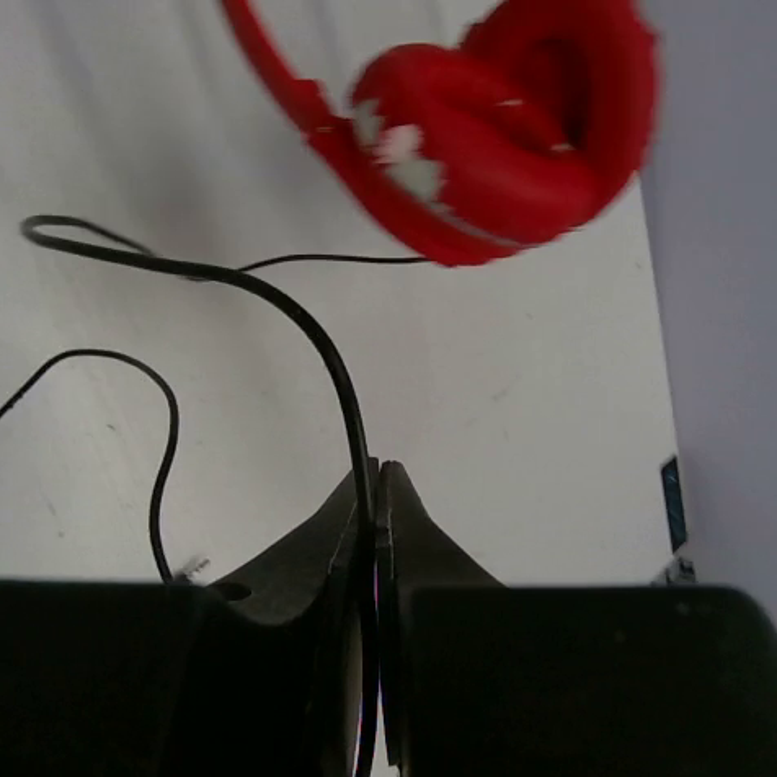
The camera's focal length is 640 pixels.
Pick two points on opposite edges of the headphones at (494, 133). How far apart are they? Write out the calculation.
True size ~ 12.3 cm
Endpoints: (302, 133), (650, 133)
Size in pixels = 650 - 302 = 348 px
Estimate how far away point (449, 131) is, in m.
0.192
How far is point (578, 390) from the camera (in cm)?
56.4
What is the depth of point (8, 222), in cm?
29.8
